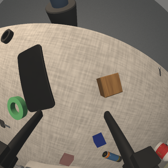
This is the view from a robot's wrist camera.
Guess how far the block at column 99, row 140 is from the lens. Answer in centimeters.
14.2
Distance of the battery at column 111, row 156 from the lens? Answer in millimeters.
147
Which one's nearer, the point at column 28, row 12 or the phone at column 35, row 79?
phone at column 35, row 79
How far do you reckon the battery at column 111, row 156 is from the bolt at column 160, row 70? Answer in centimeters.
27.6
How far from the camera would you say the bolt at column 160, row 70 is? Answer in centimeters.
17.1
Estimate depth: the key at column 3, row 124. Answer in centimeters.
14.5
